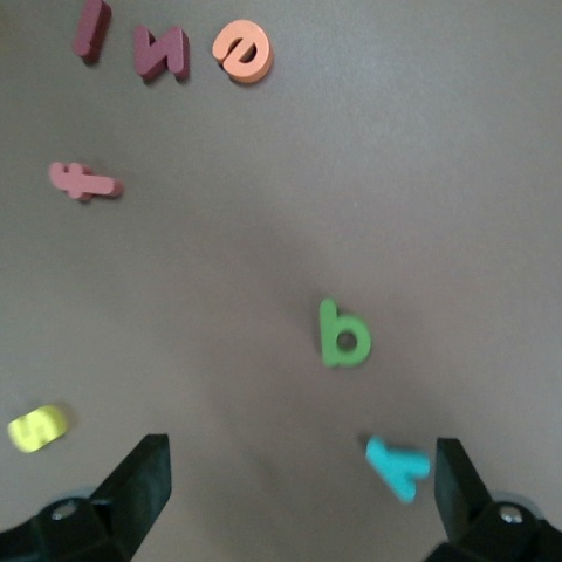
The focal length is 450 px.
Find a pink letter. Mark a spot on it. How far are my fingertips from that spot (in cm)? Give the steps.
Where the fingertips would meet: pixel (306, 447), depth ≈ 16.4 cm
Pink letter: pixel (163, 53), depth ≈ 21.3 cm
Ahead = object depth − fingertip depth = 21.3 − 16.4 = 4.9 cm
Right of the fingertips ≈ -7.1 cm
Down from the fingertips ≈ -16.9 cm
Total distance = √(ahead² + right² + down²) = √(4.9² + (-7.1)² + (-16.9)²) = 19.0 cm
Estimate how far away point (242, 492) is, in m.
0.243
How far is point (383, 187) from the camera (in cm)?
22.0
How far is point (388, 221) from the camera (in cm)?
22.2
